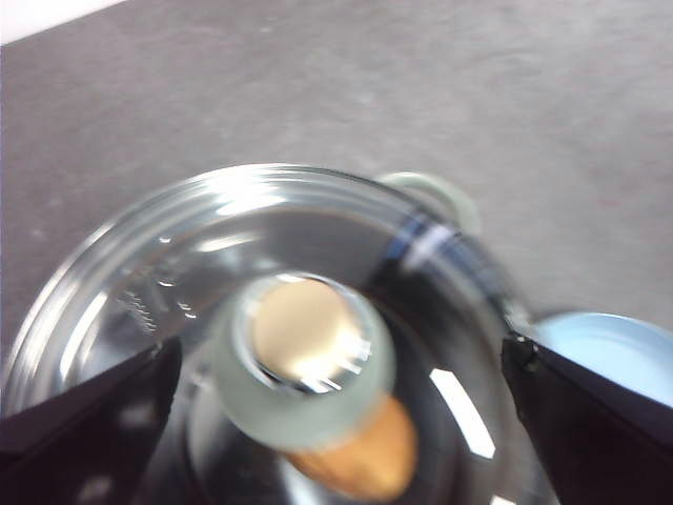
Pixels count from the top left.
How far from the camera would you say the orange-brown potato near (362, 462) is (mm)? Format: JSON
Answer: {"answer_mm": 239}
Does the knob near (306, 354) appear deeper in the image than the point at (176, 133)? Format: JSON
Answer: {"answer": false}
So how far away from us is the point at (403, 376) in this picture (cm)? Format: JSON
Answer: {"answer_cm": 31.0}
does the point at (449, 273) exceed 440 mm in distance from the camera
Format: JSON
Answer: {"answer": false}
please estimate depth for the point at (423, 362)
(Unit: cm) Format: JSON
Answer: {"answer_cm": 31.1}
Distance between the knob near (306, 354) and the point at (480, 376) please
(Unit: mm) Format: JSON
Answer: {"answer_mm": 134}
